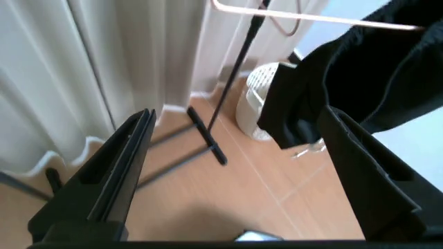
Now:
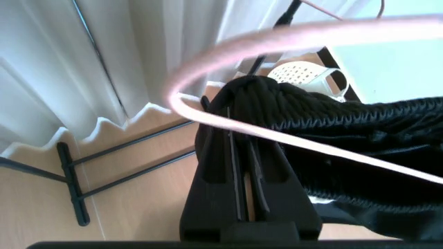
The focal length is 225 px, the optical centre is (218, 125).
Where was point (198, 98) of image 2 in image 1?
[184, 109]
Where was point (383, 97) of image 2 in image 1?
hidden
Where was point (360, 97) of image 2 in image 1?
hidden
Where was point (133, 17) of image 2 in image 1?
[121, 28]
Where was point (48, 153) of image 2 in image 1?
[33, 179]
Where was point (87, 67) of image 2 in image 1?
[78, 80]
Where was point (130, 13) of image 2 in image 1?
[119, 24]
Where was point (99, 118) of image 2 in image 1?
[87, 138]
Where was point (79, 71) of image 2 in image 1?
[71, 85]
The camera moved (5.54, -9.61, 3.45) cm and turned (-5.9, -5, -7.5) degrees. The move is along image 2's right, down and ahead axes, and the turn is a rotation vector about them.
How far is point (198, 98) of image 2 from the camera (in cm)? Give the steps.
In image 1: (184, 109)
Lens distortion: small
Corrected for the turn = (184, 109) rotated by (5.9, 5, 7.5) degrees = (207, 83)
Shift in y = 83 - 98 = -15 px
Pixels from centre = 83 - 125 = -42 px
Depth = (focal length * move down - pixels from centre * move ahead) / shift = (225 * (-9.61) - (-42) * 3.45) / (-15) = (-2162.25 - (-144.9)) / (-15) = -2017.35 / (-15) = 134.5 cm
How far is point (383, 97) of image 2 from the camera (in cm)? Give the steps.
In image 1: hidden, so can't triangulate
Depth by eye ≈ 141.4 cm
